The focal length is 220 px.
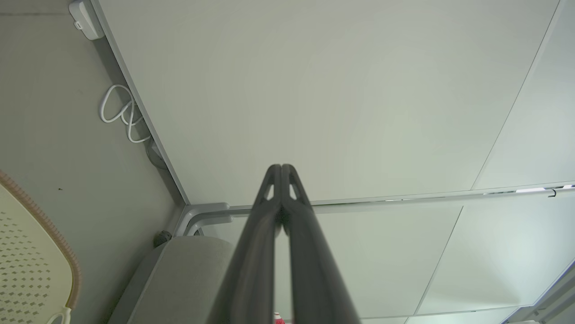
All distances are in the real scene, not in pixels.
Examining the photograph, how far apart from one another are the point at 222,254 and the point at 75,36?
2.335ft

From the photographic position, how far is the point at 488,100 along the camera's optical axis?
651 mm

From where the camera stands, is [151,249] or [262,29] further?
[151,249]

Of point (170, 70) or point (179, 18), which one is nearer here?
point (179, 18)

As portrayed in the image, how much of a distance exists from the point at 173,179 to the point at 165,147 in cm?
14.0

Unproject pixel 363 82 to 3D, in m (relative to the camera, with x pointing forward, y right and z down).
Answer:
(0.627, 0.216, -0.213)

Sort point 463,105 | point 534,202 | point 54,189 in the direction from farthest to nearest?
point 534,202, point 463,105, point 54,189

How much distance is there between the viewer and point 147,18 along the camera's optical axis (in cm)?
54.3

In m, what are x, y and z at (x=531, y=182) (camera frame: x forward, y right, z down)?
(0.817, 0.957, 0.105)

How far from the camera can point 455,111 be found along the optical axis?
67.2 cm

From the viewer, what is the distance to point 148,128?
0.711 m

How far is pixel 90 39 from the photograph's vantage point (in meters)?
0.557

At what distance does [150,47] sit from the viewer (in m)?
0.580

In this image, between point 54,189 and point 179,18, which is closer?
point 54,189

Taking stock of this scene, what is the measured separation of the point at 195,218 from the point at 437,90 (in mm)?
1000

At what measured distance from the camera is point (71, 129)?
1.630ft

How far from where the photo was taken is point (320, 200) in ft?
2.852

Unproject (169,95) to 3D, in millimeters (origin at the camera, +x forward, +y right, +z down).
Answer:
(650, -360, -183)

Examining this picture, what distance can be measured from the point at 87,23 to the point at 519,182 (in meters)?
1.523

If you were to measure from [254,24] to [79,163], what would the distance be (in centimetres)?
55.4

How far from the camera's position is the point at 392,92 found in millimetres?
642

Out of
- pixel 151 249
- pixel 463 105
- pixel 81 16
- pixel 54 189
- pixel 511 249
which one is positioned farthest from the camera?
pixel 511 249

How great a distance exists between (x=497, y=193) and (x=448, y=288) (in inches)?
27.29
